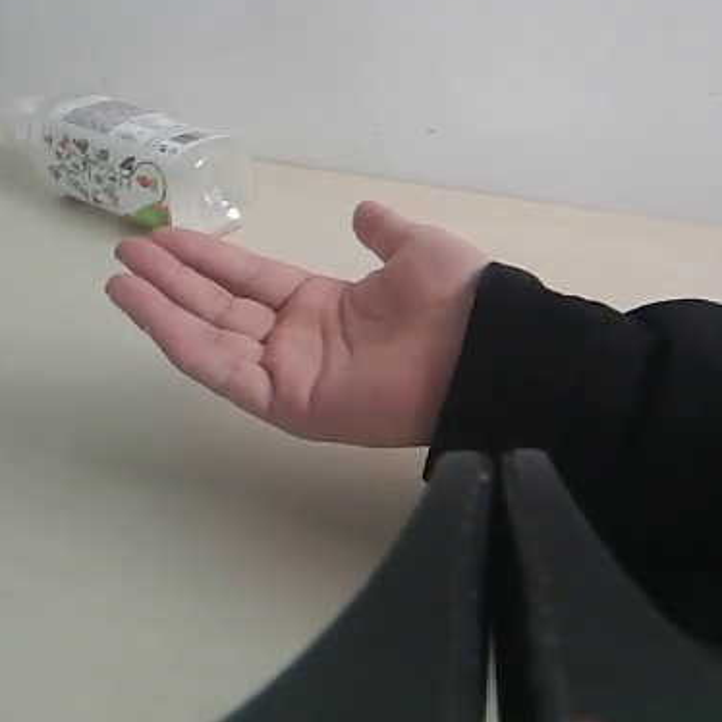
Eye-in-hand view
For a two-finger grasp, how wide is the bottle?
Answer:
6.8 cm, roughly.
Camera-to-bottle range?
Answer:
The camera is 56.9 cm from the bottle.
